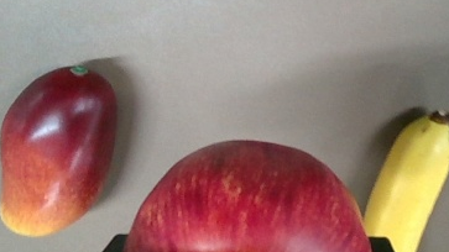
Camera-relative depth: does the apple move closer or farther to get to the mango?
farther
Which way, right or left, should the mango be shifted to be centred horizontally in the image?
right
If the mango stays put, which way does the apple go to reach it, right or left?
left
